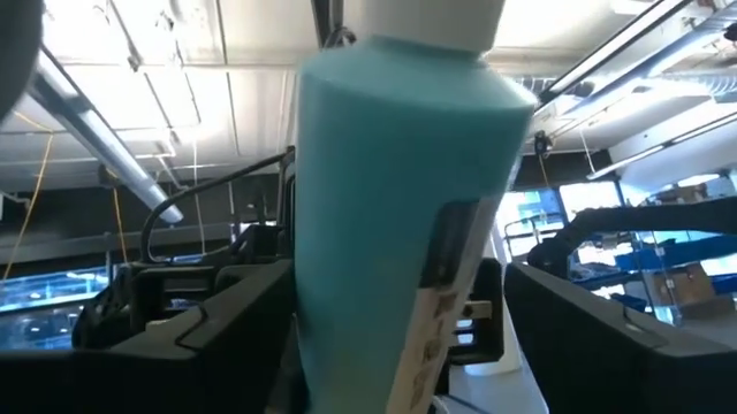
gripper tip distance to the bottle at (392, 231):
4.0 centimetres
